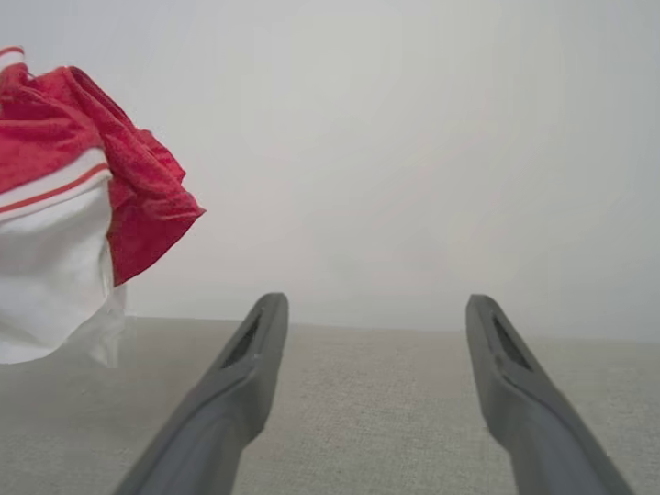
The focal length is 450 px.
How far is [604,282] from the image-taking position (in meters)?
0.56

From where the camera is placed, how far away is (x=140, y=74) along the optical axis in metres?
0.65

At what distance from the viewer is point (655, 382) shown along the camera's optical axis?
1.042 feet

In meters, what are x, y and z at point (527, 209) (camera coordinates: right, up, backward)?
(0.251, 0.048, -0.559)

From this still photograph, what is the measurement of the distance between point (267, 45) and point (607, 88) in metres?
0.41

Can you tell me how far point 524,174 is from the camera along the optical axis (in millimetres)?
544

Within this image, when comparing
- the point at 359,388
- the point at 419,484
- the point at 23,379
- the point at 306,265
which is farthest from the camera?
the point at 306,265

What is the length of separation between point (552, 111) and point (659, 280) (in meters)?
0.26

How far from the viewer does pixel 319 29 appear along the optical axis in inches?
21.78

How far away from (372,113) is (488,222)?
0.686ft

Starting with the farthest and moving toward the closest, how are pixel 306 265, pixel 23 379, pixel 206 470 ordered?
1. pixel 306 265
2. pixel 23 379
3. pixel 206 470

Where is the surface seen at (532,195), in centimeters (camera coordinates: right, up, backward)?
(25.5, 6.6, -55.0)

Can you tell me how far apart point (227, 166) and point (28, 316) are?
43.6cm

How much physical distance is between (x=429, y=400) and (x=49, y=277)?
10.14 inches

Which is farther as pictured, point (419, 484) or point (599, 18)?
point (599, 18)

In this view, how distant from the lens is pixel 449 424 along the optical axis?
12.00 inches

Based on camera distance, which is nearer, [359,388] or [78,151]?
[78,151]

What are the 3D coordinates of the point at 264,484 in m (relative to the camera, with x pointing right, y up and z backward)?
(-0.040, -0.144, -0.285)

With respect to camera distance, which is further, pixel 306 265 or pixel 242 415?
pixel 306 265

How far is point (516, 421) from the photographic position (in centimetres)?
7.7

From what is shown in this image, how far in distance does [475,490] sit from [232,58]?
1.839 ft

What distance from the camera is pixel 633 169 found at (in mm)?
500

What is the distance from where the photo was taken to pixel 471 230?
1.948 feet
